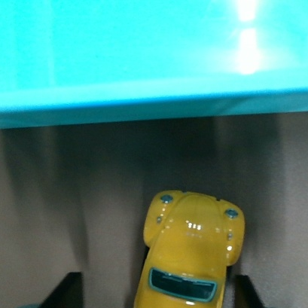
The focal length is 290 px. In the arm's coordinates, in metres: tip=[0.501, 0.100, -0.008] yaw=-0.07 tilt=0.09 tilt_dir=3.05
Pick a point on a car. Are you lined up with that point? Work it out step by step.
Car: at (186, 275)
Where the gripper would land: (158, 294)
Gap right in the picture ≈ 0.018 m
Gap up in the picture ≈ 0.024 m
Picture right, in the arm's axes = (cos(yaw), sin(yaw)) = (cos(-0.07), sin(-0.07)) = (0.998, -0.070)
Picture up, in the arm's axes = (-sin(yaw), cos(yaw)) = (0.070, 0.998)
Move = gap right * picture right + gap up * picture up = 0.018 * (0.998, -0.070) + 0.024 * (0.070, 0.998) = (0.020, 0.023) m
New position = tip + move = (0.501, 0.100) + (0.020, 0.023) = (0.521, 0.123) m
Length of the move = sqrt(0.020^2 + 0.023^2) = 0.030 m
Lined up (within 0.02 m)? 0.030 >= 0.02, so no
